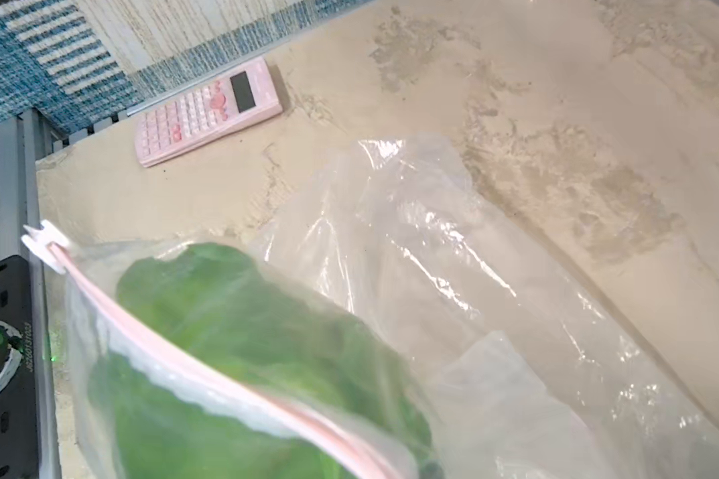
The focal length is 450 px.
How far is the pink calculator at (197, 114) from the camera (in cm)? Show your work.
Real span ≈ 15.7 cm
Edges: (135, 140), (273, 83)
Span in the image = √((273 − 135)² + (140 − 83)²) = 149 px
Distance from the camera = focal length × real span ÷ span in the image = 450 × 15.7 ÷ 149 = 47.4 cm
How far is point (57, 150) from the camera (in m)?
0.530
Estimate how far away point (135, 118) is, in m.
0.507
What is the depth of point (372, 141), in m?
0.429
